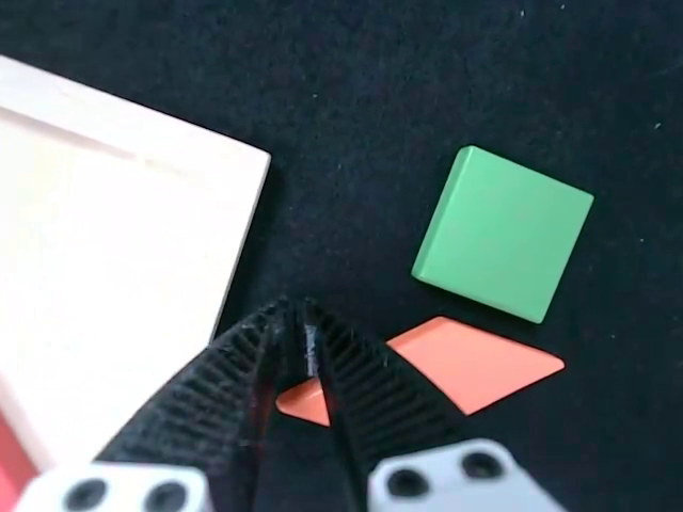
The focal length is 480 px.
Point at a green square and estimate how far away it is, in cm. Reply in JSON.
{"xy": [506, 223], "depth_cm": 12.2}
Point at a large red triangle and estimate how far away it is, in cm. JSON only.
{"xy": [477, 367], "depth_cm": 12.6}
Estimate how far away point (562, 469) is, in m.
0.141
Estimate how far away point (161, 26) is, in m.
0.117
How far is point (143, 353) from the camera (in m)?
0.125
